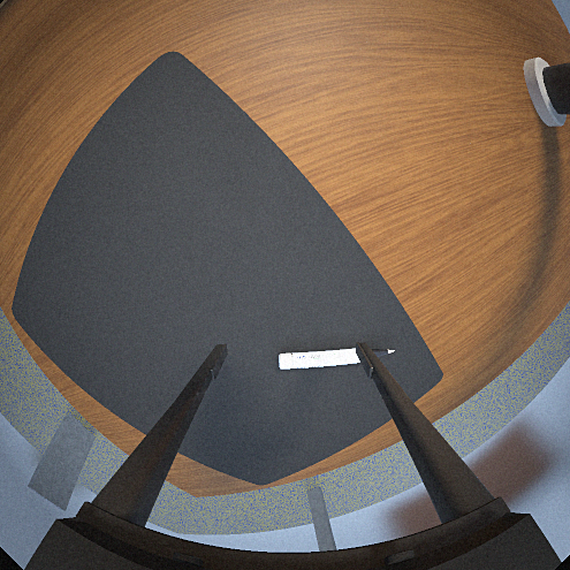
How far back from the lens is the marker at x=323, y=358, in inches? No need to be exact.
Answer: 7 in.
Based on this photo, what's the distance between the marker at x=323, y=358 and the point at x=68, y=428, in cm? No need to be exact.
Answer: 244 cm.
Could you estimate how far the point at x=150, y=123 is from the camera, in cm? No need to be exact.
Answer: 11 cm.
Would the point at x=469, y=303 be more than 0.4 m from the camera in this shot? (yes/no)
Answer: No.
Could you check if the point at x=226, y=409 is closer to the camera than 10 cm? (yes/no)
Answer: No.
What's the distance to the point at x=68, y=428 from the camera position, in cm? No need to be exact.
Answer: 125 cm.
